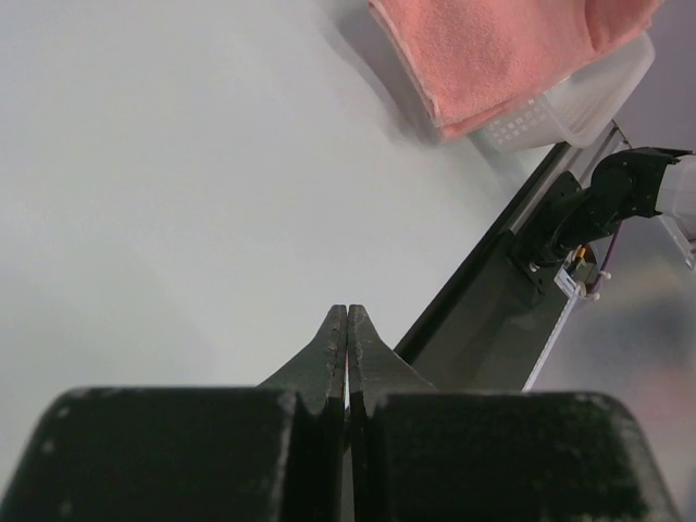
Between the surface at (215, 37) and the surface at (84, 280), the greater distance from the camera belongs to the surface at (215, 37).
Between the surface at (84, 280) and the surface at (248, 64), the distance is 9.4 inches.
The distance from the camera to the surface at (29, 194) is 11.1 inches.
